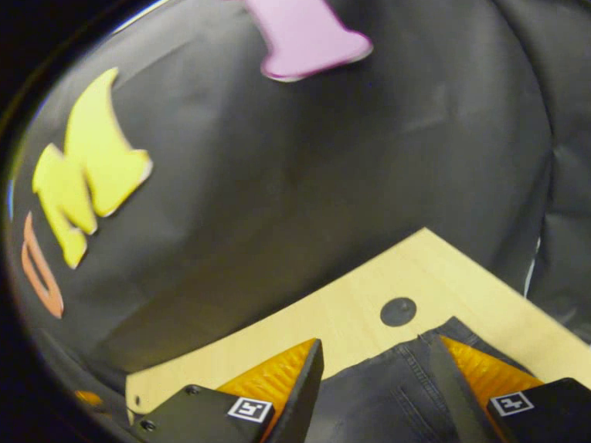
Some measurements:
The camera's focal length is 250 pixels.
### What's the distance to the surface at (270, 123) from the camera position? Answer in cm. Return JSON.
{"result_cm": 33.5}

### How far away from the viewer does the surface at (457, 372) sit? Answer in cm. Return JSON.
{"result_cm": 7.1}

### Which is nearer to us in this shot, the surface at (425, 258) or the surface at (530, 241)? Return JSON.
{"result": "surface at (425, 258)"}

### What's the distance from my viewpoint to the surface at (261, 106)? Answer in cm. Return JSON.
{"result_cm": 32.3}

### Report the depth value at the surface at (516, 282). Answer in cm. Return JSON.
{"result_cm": 51.2}

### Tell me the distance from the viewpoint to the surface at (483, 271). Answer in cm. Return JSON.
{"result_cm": 26.5}

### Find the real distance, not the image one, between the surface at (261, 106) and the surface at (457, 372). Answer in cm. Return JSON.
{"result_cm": 38.7}

